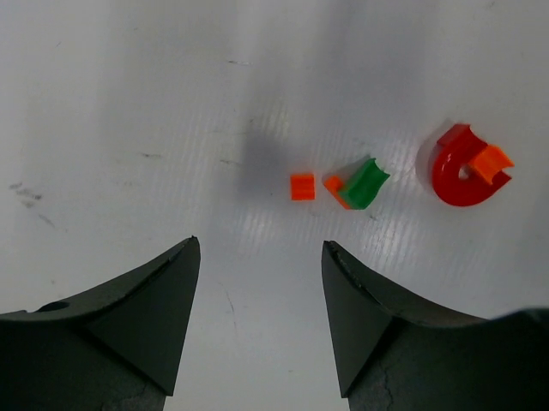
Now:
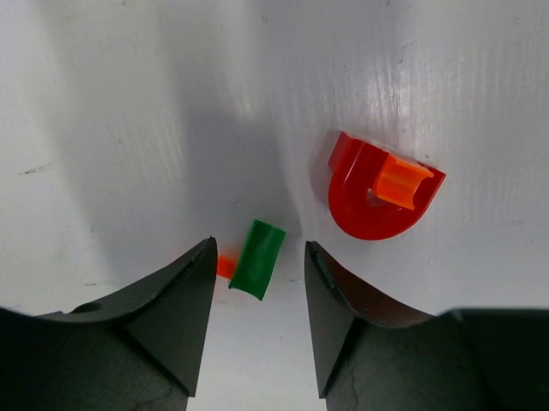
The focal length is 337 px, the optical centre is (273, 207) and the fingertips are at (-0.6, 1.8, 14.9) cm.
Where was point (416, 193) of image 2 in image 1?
[495, 174]
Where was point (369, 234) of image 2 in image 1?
[456, 201]
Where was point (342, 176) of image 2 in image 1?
[447, 154]
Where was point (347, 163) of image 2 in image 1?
[457, 143]
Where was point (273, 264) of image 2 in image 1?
[376, 191]
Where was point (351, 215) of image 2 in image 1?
[445, 186]
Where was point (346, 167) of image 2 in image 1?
[455, 145]
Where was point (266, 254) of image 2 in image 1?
[373, 183]
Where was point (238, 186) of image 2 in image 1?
[371, 130]
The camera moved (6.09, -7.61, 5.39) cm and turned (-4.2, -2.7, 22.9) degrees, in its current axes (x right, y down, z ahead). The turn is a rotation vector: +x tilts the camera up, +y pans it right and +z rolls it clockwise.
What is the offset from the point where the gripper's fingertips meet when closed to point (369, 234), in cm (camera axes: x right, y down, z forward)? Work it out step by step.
In image 1: (456, 201)
Lens distortion: small
With the camera's turn undone = (456, 201) rotated by (4.2, 2.7, -22.9) degrees = (457, 99)
Disparity in y = 99 - 234 = -135 px
Pixels from centre = 99 - 207 = -108 px
Depth = (focal length × move down - pixels from centre × move ahead) / disparity = (337 × (-7.61) - (-108) × 5.39) / (-135) = (-2564.57 - (-582.12)) / (-135) = -1982.45 / (-135) = 14.7 cm
Right of the camera = (x - centre x) × depth / focal length = (369 - 273) × 14.7 / 337 = 4.2 cm
Down from the camera = (y - centre y) × depth / focal length = (234 - 207) × 14.7 / 337 = 1.2 cm
From the fingertips = (right, down, depth) - fingertips = (4.2, 1.2, 14.7) - (-0.6, 1.8, 14.9) = (4.8, -0.6, -0.2) cm
Between the fingers? maybe
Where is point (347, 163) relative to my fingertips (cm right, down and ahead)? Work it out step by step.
In image 1: (457, 143)
Lens distortion: small
With the camera's turn undone = (457, 143) rotated by (4.2, 2.7, -22.9) degrees = (436, 42)
Disparity in y = 42 - 163 = -121 px
Pixels from centre = 42 - 207 = -165 px
Depth = (focal length × move down - pixels from centre × move ahead) / disparity = (337 × (-7.61) - (-165) × 5.39) / (-121) = (-2564.57 - (-889.35)) / (-121) = -1675.22 / (-121) = 13.8 cm
Right of the camera = (x - centre x) × depth / focal length = (347 - 273) × 13.8 / 337 = 3.0 cm
Down from the camera = (y - centre y) × depth / focal length = (163 - 207) × 13.8 / 337 = -1.8 cm
From the fingertips = (right, down, depth) - fingertips = (3.0, -1.8, 13.8) - (-0.6, 1.8, 14.9) = (3.6, -3.6, -1.1) cm
Between the fingers? no
